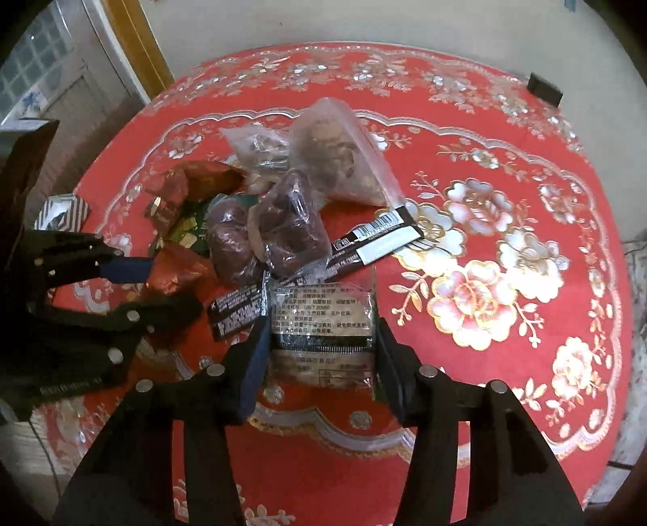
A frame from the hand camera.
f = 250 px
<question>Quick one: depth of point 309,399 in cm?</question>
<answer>12.1</answer>
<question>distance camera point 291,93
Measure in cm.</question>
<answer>25.6</answer>
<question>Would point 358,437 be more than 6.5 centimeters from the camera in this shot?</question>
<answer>Yes.</answer>
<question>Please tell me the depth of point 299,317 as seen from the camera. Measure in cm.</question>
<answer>11.1</answer>
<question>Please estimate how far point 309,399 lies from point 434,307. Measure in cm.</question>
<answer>8.7</answer>
